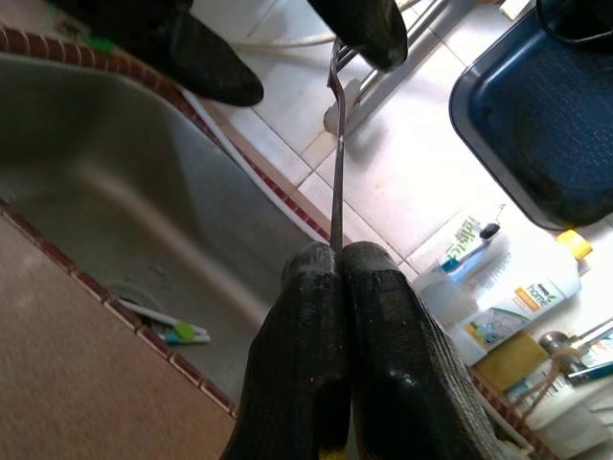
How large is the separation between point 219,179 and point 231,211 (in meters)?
0.043

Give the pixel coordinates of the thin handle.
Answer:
(338,180)

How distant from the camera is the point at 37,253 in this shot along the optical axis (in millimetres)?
167

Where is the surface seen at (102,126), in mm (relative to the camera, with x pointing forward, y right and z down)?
(434, -234, -116)

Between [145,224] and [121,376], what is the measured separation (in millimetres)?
373

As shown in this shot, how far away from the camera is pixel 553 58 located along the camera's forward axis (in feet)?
1.446

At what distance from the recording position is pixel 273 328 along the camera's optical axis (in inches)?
2.56

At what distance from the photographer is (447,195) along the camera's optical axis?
21.50 inches

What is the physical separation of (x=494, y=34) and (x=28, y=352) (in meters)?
0.572

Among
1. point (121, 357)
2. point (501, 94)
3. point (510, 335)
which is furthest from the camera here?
point (510, 335)

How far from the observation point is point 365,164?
1.801 ft

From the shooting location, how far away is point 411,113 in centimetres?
52.3

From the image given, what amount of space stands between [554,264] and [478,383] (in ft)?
0.638

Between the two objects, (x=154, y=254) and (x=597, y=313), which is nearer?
(x=154, y=254)

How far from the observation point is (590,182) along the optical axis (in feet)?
1.566

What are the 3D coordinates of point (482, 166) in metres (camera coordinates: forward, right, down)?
(0.531, 0.242, -0.086)

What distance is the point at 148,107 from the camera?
453mm

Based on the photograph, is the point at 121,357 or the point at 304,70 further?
the point at 304,70
